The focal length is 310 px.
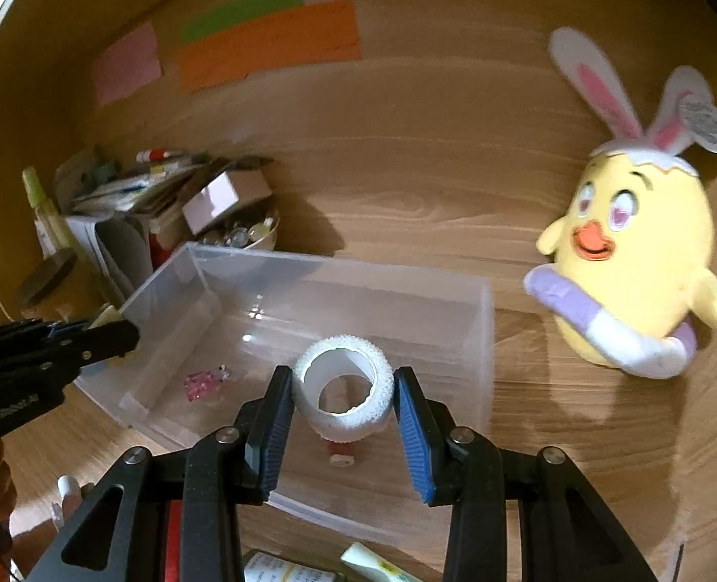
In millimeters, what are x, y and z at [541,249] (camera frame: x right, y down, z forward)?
(191, -44, 286)

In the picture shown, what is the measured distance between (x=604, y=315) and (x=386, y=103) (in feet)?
0.82

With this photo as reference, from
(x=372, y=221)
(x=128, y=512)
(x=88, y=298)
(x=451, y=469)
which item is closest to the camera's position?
(x=128, y=512)

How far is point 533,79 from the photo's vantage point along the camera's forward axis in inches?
7.85

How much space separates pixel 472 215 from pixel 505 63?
0.16 metres

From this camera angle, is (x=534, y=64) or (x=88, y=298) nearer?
(x=534, y=64)

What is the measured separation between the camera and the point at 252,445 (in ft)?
0.23

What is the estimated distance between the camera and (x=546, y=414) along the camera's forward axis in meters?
0.19

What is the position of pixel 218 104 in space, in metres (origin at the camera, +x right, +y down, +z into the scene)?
(-0.152, -0.209, 0.281)

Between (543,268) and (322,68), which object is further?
(322,68)

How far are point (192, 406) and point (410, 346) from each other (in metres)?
0.18

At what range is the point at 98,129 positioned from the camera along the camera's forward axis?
312mm

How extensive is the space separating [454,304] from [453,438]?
149 millimetres

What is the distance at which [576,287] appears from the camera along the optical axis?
17.6 centimetres

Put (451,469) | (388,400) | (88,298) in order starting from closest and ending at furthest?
(451,469) → (388,400) → (88,298)

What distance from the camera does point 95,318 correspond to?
5.36 inches

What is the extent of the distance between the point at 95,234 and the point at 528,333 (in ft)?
1.35

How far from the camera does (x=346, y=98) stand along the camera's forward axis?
0.26 metres

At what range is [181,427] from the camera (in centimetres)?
20.1

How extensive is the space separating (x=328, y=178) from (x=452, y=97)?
154mm

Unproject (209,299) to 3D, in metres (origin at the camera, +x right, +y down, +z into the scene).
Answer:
(-0.148, 0.007, 0.288)

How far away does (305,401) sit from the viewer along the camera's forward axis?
109mm

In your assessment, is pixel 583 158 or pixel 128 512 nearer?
pixel 128 512
